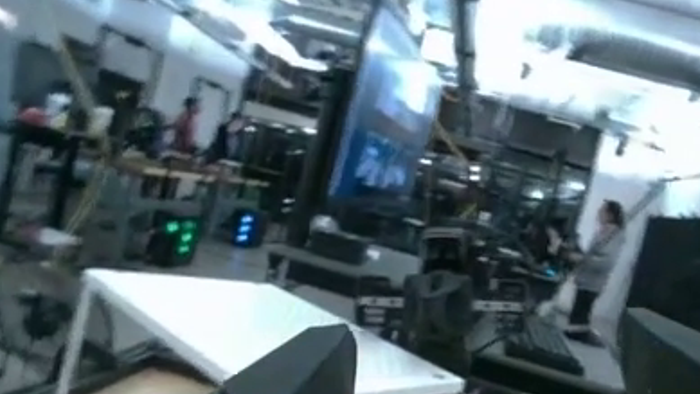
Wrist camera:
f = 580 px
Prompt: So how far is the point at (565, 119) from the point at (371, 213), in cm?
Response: The distance is about 407.5 centimeters.

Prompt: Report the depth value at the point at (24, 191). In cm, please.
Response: Estimated at 426.1 centimeters.

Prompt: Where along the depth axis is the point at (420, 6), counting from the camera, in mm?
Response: It's 4638 millimeters away.

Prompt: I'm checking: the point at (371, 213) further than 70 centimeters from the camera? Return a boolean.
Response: true

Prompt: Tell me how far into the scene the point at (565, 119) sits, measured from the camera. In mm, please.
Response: About 4947 millimeters.

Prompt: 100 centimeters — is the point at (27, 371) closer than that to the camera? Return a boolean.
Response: false

